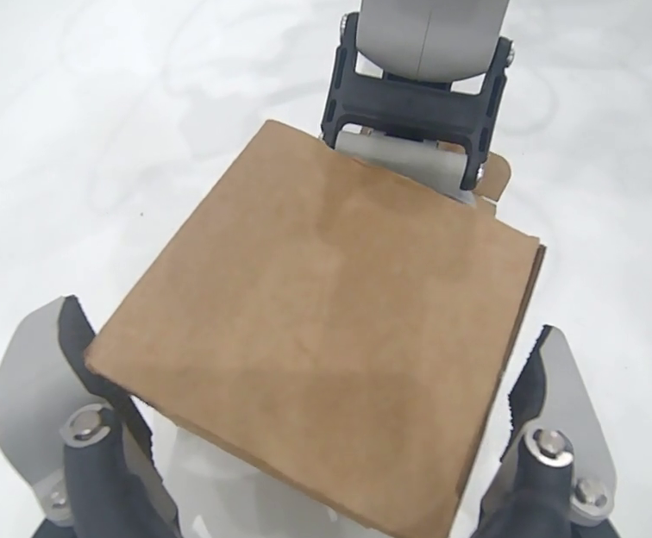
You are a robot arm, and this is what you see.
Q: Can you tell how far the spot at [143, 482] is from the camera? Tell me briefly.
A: Roughly 7.2 cm.
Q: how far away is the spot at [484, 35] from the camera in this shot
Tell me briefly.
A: Around 11.2 cm.
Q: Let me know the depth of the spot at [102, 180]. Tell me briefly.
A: Somewhere near 20.6 cm.
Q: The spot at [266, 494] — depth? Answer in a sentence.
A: That's 14.1 cm.
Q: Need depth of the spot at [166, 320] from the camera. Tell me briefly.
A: Estimated at 8.8 cm.
